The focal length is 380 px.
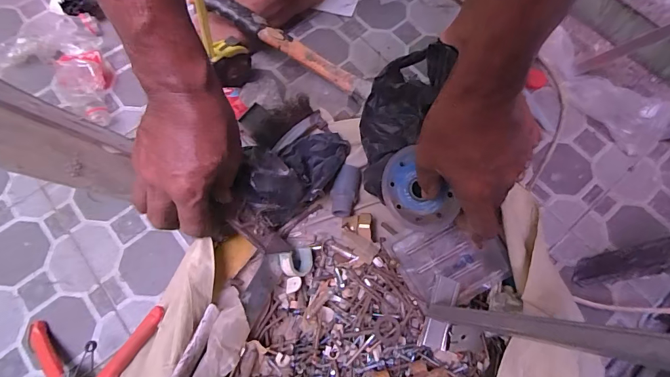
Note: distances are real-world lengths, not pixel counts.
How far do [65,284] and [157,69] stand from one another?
1.114 ft

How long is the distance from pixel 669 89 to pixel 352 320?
1.909ft

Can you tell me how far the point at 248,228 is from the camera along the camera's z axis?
1.382ft

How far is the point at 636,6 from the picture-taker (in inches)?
21.73

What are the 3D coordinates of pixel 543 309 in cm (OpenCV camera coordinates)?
(17.7, 10.3, 31.9)

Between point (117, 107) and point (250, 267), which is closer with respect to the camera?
point (250, 267)

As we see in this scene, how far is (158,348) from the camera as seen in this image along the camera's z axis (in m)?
0.369

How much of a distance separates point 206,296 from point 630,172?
1.881 feet

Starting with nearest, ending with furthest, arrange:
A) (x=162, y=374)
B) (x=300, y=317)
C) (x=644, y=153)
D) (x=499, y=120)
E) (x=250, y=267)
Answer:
(x=499, y=120) → (x=162, y=374) → (x=300, y=317) → (x=250, y=267) → (x=644, y=153)

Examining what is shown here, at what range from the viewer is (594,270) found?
1.435 feet

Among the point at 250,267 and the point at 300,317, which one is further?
the point at 250,267

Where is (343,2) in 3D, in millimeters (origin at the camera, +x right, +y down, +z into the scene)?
(15, -311, 639)

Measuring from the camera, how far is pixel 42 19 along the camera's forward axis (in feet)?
2.110

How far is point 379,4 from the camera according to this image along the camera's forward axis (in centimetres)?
63.7

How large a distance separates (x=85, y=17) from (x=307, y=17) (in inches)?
13.32

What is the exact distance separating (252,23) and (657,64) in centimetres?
61.4

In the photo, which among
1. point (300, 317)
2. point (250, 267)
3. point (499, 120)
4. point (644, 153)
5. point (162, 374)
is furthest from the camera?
point (644, 153)

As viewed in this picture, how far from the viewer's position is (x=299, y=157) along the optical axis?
471 mm

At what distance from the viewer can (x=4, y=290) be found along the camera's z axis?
0.474 m

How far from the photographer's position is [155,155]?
31.8 cm

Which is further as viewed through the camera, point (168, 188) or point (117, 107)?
point (117, 107)

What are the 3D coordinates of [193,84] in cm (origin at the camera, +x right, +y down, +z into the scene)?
(-11.0, -8.0, 30.0)

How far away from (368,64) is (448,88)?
0.297 metres
